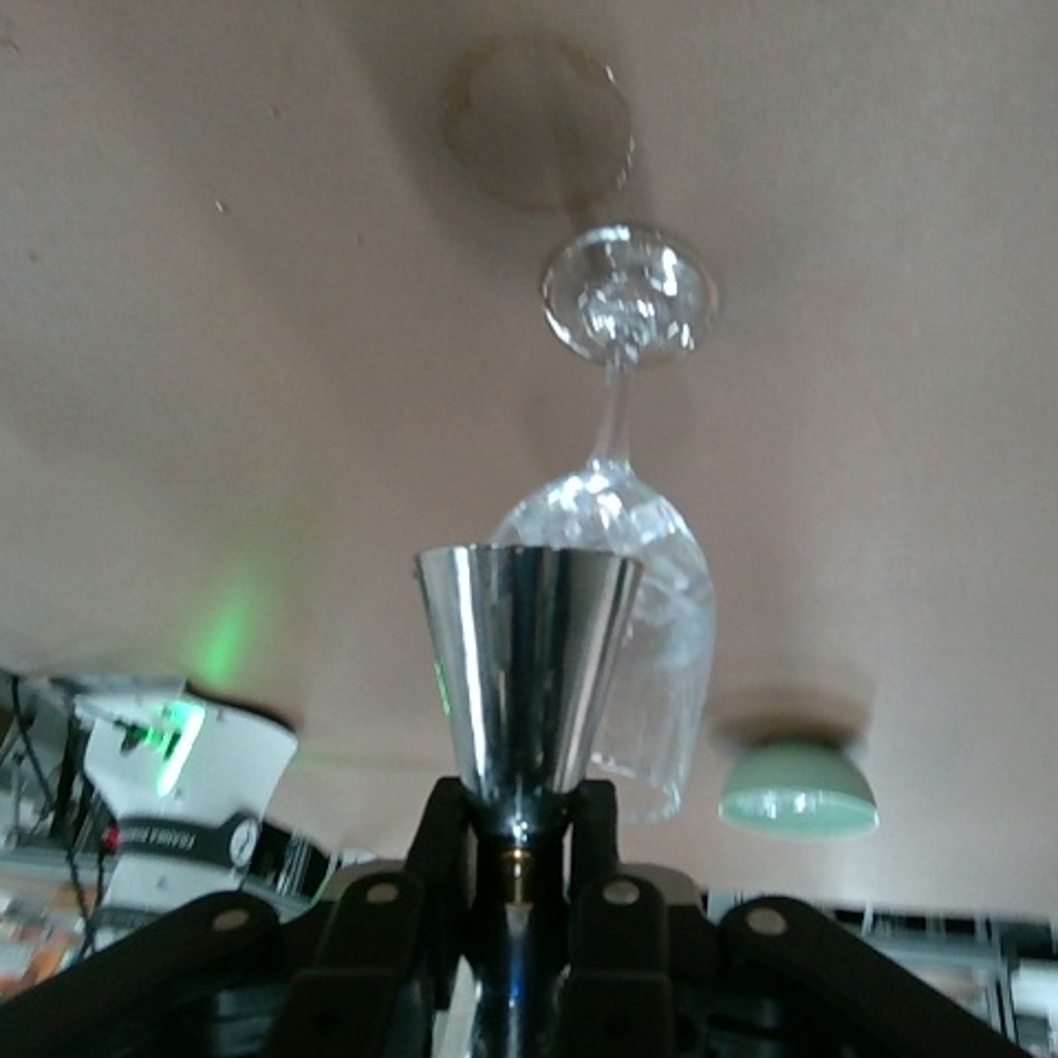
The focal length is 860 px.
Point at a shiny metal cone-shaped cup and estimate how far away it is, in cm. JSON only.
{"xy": [527, 622], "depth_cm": 13.9}
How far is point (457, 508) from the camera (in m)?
0.484
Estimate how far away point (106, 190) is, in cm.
32.2
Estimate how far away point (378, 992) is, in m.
0.090
